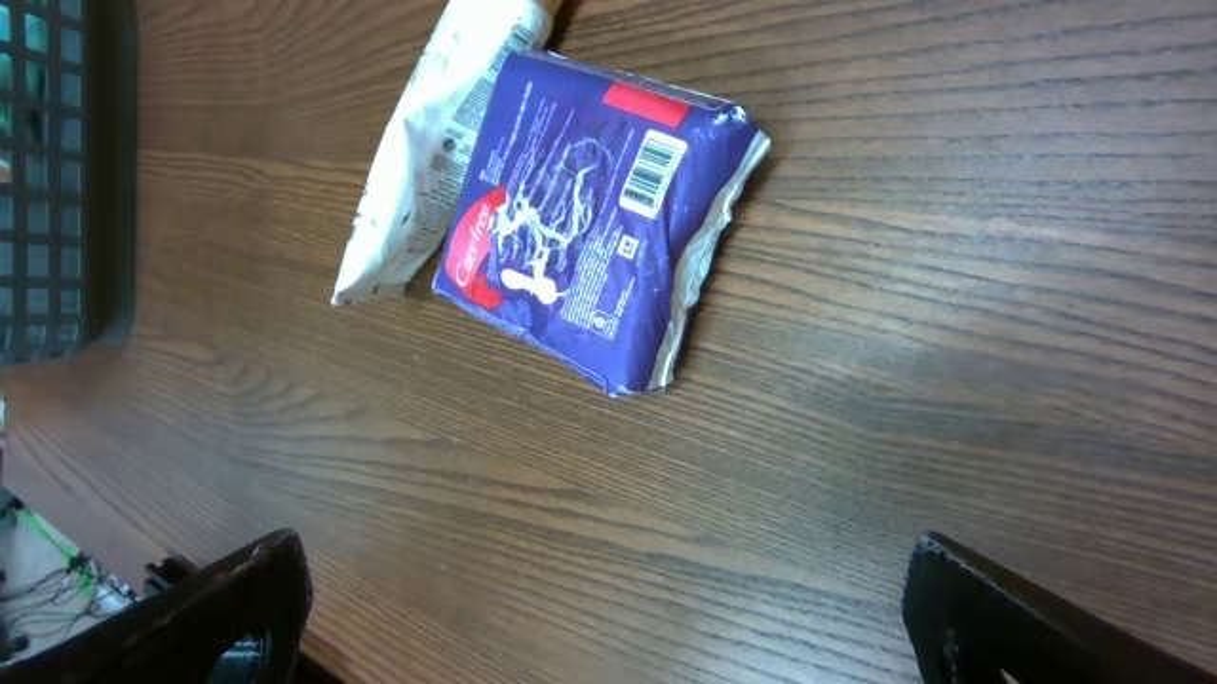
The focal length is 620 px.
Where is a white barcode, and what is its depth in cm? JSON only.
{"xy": [660, 152], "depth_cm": 24.6}
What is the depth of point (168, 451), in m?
0.559
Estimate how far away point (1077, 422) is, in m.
0.228
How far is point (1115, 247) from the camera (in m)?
0.221
